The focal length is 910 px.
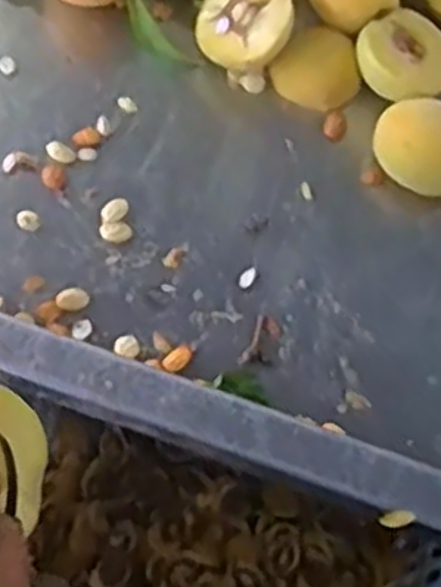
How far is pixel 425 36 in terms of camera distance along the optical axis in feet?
1.826

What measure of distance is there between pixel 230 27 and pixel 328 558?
18.02 inches

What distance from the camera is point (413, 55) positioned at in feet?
1.821

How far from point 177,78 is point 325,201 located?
12.4 cm

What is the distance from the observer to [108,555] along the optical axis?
2.457ft

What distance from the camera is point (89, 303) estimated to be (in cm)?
48.9

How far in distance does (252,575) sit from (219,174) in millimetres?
390

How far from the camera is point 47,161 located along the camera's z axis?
0.529 meters

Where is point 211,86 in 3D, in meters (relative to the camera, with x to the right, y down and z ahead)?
(-0.006, -0.131, 0.569)

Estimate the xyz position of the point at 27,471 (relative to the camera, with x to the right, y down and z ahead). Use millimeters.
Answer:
(-64, 58, 298)

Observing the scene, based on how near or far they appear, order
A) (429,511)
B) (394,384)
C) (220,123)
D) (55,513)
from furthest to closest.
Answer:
(55,513) → (220,123) → (394,384) → (429,511)

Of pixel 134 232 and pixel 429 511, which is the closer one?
pixel 429 511

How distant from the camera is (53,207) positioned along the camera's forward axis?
515 millimetres

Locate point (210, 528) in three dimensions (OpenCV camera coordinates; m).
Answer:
(-0.010, 0.204, 0.800)

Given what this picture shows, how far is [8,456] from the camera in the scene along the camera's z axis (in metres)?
0.295

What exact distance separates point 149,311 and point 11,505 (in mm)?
211

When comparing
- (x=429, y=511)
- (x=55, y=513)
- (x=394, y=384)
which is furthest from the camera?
(x=55, y=513)

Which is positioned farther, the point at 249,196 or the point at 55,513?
the point at 55,513

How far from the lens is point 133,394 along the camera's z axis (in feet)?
1.388

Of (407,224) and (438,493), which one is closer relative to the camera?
(438,493)

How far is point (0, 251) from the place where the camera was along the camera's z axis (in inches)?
19.80

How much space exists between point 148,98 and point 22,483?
1.053 ft
